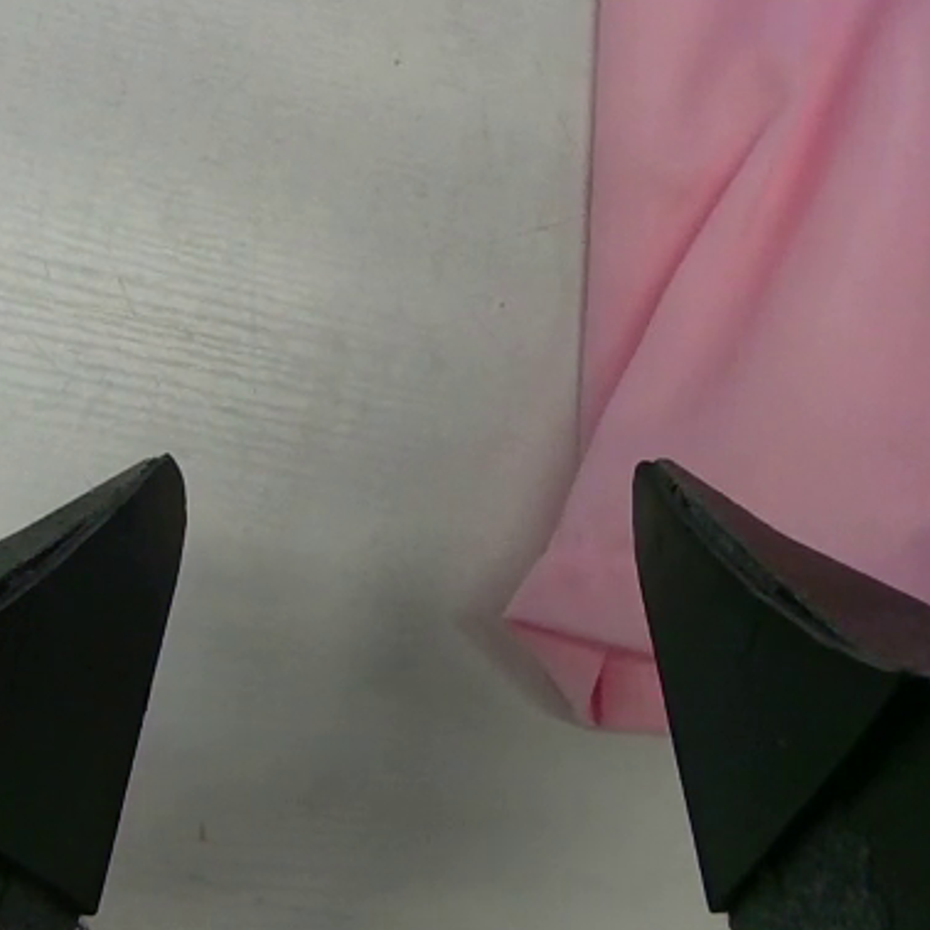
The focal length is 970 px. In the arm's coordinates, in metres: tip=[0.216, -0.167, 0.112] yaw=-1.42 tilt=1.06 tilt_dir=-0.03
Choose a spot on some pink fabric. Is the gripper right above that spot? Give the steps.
Pink fabric: at (882, 252)
Spot straight below the gripper: (311, 491)
Offset right in the image ≈ 0.150 m
Offset up in the image ≈ 0.065 m
Image right, in the arm's axes = (cos(yaw), sin(yaw)) = (cos(-1.42), sin(-1.42)) = (0.150, -0.989)
Image up, in the arm's axes = (-sin(yaw), cos(yaw)) = (0.989, 0.150)
Move = offset right × image right + offset up × image up = 0.150 × (0.150, -0.989) + 0.065 × (0.989, 0.150) = (0.087, -0.139) m
New position = tip + move = (0.216, -0.167) + (0.087, -0.139) = (0.303, -0.306) m
Distance to move = √(0.087² + (-0.139)²) = 0.164 m
Lined up (within 0.02 m)? 0.164 ≥ 0.02, so no
